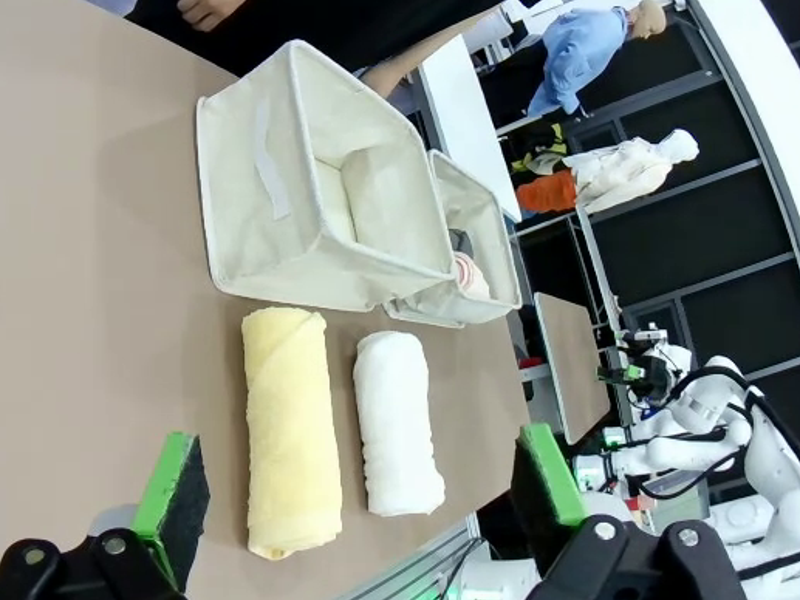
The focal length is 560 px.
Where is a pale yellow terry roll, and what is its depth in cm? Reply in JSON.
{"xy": [296, 490], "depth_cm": 42.9}
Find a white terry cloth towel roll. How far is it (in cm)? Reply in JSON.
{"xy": [406, 483], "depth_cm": 57.0}
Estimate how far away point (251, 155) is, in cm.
52.8
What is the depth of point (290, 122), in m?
0.501
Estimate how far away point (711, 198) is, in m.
3.517
